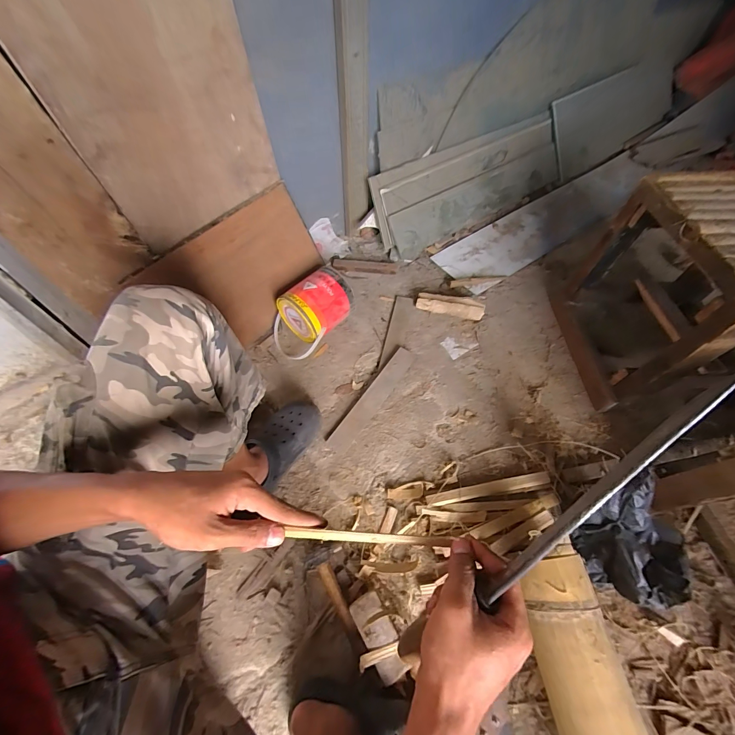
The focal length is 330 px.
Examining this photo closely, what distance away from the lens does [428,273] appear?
3.594 feet

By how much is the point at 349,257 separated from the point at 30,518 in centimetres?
99.3

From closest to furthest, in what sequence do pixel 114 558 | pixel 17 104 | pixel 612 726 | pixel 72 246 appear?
pixel 114 558, pixel 612 726, pixel 17 104, pixel 72 246

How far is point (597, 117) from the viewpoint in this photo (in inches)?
55.90

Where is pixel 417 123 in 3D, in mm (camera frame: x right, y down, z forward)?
(155, -764, 1028)

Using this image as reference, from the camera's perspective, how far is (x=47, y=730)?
0.25 metres

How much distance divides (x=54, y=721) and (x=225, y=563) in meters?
0.45

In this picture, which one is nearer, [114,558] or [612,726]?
[114,558]

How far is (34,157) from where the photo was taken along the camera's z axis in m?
0.53

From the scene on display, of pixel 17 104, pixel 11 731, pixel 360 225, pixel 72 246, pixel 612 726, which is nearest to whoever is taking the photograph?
pixel 11 731

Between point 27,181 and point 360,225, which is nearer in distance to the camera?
point 27,181

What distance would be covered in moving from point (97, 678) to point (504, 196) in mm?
1579

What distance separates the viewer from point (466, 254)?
3.738 ft

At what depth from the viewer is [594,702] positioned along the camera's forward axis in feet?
1.48

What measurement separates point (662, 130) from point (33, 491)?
2558 mm

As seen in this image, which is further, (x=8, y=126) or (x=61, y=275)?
(x=61, y=275)

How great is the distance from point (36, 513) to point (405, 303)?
900 mm

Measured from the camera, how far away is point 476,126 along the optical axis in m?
1.13

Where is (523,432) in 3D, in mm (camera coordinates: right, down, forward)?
(380, 158, 797)

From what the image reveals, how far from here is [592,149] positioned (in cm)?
145.9

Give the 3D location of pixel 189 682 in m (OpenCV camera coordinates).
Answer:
(-0.185, 0.326, 0.340)

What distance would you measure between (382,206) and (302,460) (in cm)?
80.4

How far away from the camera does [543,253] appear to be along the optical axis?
1.16 meters
